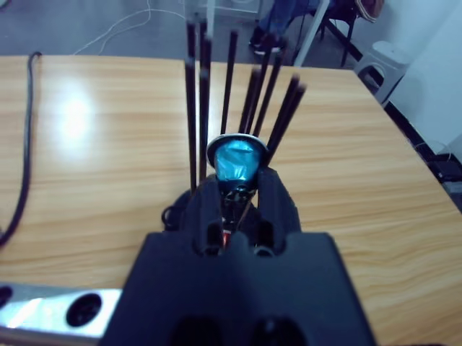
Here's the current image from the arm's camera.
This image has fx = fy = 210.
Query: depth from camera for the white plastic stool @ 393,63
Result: Estimated at 1.399 m.
